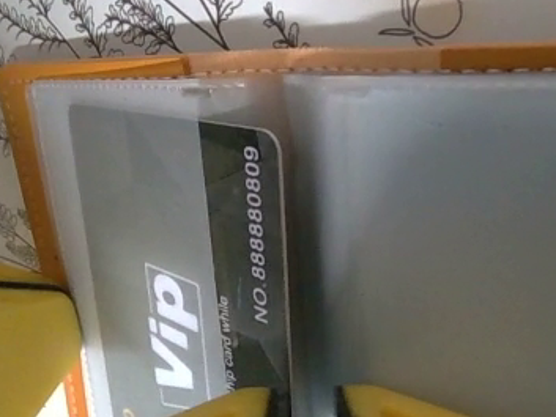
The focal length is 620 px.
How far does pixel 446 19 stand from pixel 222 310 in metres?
0.06

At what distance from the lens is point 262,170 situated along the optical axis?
3.39 inches

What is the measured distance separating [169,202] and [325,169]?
32 mm

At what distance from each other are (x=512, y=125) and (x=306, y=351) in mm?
47

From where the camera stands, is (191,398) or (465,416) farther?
(191,398)

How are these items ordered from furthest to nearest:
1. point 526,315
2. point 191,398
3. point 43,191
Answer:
point 43,191 → point 191,398 → point 526,315

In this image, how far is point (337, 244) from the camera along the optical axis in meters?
0.08

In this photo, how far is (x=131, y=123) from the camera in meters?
0.10

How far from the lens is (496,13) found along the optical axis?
0.07 m

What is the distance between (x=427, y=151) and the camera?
0.07m

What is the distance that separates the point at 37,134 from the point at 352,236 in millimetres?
77

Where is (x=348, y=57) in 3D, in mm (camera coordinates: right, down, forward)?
(10, -22, 87)

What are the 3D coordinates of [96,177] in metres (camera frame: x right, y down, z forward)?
(-0.034, -0.006, 0.116)

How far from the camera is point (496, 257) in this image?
0.232ft

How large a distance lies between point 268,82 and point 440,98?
25 millimetres

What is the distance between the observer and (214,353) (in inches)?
4.06

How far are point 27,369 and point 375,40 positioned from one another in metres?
0.09

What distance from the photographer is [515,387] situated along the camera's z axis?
0.07 metres

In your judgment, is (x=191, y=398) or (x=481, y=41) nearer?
(x=481, y=41)

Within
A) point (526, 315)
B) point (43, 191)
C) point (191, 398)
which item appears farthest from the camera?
point (43, 191)

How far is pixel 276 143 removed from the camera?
0.08 metres

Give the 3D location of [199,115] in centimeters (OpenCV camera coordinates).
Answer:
(-1.2, -1.4, 9.2)

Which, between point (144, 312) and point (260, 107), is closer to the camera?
point (260, 107)
